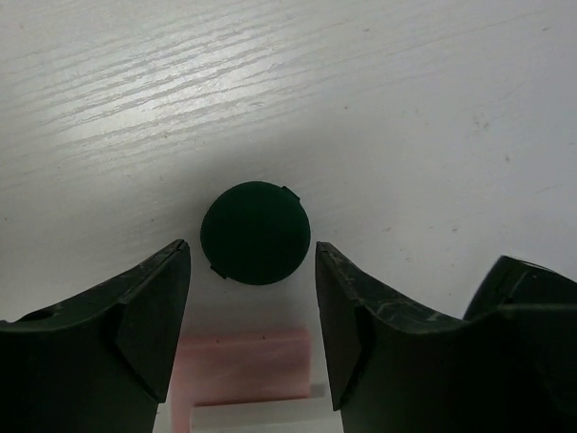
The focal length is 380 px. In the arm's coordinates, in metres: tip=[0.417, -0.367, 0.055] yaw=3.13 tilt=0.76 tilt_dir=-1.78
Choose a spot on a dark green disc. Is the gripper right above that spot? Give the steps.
Dark green disc: at (256, 228)
Going straight down, the gripper lands at: (241, 233)
Offset right in the image: about 0.007 m
Offset up in the image: about 0.002 m
Image right, in the arm's axes = (cos(yaw), sin(yaw)) = (cos(3.13), sin(3.13)) = (-1.000, 0.012)
Image up, in the arm's axes = (-sin(yaw), cos(yaw)) = (-0.012, -1.000)
Move = offset right * image right + offset up * image up = 0.007 * (-1.000, 0.012) + 0.002 * (-0.012, -1.000) = (-0.007, -0.002) m
New position = tip + move = (0.417, -0.367) + (-0.007, -0.002) = (0.410, -0.369) m
Length of the move = sqrt((-0.007)^2 + (-0.002)^2) = 0.007 m
Lined up (within 0.02 m)? 0.007 < 0.02, so yes
